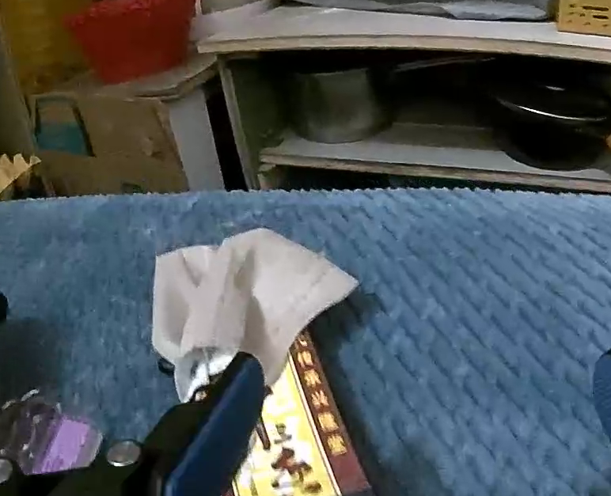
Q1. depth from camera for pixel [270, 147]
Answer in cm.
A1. About 76.5 centimetres from the camera.

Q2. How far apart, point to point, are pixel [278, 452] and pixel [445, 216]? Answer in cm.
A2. Approximately 17.3 centimetres.

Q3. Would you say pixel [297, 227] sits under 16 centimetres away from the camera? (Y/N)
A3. N

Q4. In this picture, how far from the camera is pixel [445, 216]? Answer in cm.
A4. It's roughly 27.9 centimetres from the lens.

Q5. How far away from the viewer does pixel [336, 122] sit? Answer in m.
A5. It's 0.740 metres away.

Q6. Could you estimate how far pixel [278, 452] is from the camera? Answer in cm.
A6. Roughly 16.9 centimetres from the viewpoint.

